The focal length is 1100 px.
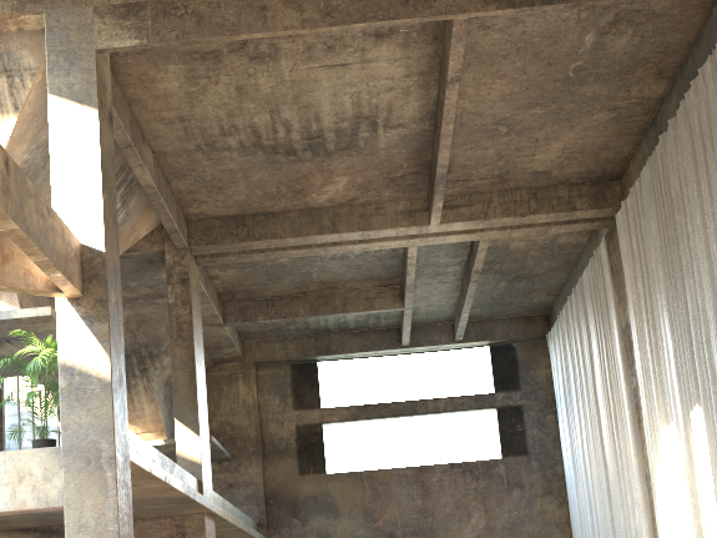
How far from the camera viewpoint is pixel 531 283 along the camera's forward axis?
88.0ft

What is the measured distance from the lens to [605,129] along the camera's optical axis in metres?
18.7

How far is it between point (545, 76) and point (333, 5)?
4245mm

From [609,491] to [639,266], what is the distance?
5895 mm

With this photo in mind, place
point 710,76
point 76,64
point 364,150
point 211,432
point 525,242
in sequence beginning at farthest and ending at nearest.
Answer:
point 211,432 > point 525,242 > point 364,150 > point 710,76 > point 76,64

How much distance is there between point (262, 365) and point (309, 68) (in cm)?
1495

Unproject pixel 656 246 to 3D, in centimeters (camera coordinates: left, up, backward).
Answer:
(-485, 34, -1813)

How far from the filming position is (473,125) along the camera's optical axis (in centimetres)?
1811

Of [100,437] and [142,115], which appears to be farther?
[142,115]

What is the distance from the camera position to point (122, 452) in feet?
41.2

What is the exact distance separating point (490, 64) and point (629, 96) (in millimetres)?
2719

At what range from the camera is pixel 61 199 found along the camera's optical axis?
43.2 feet

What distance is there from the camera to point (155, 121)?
1696cm

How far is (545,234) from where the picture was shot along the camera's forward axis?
71.4 ft

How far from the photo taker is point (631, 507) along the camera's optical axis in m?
20.7

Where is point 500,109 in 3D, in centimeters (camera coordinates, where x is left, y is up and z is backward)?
(-222, 245, -1765)

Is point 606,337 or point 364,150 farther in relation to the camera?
point 606,337

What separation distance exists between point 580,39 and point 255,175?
6106mm

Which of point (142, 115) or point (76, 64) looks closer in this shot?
point (76, 64)

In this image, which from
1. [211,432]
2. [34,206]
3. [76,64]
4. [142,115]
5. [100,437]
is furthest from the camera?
[211,432]

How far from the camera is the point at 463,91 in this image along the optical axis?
17.0m

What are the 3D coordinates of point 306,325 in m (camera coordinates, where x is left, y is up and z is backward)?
(1.36, -1.47, -28.57)

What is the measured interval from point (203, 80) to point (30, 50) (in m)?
2.52
